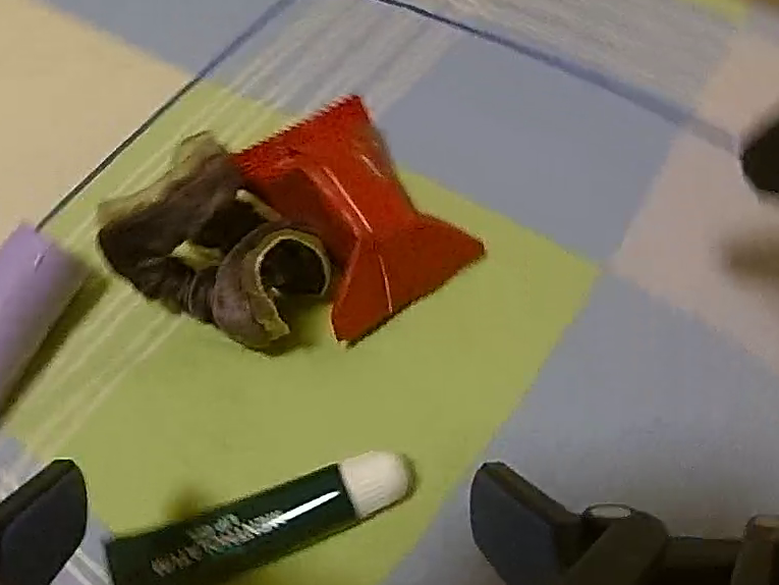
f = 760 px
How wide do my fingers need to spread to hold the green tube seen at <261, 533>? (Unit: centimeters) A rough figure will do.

2cm, roughly.

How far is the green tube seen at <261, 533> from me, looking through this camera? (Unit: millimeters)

The green tube seen at <261, 533> sits about 179mm away.

